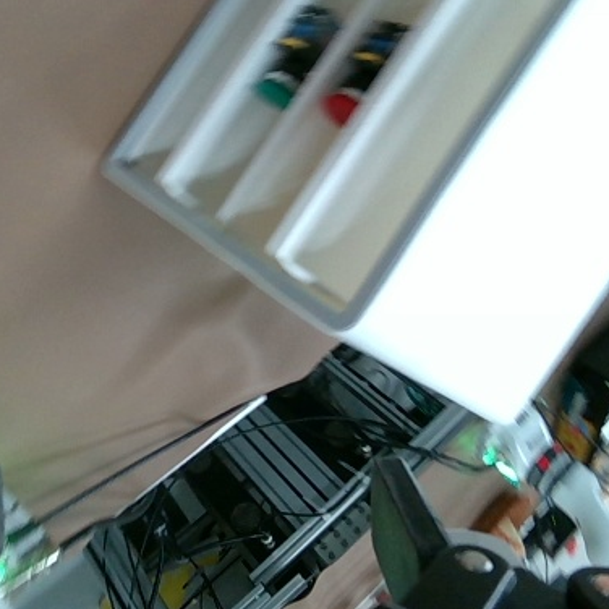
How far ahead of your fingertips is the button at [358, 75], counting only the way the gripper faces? 28.2 centimeters ahead.
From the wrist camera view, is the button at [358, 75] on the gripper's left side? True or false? false
